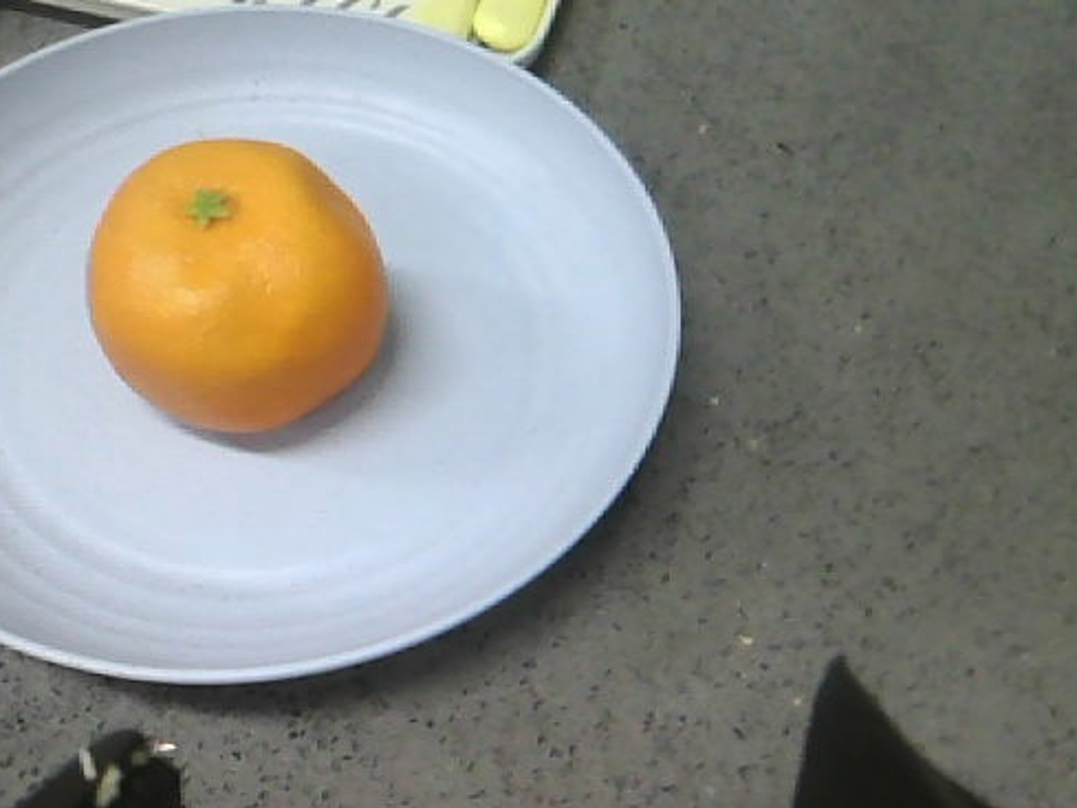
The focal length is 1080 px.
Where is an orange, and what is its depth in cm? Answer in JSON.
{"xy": [234, 280], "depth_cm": 25.2}
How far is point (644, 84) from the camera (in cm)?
37.8
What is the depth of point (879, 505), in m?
0.293
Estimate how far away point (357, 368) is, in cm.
28.3
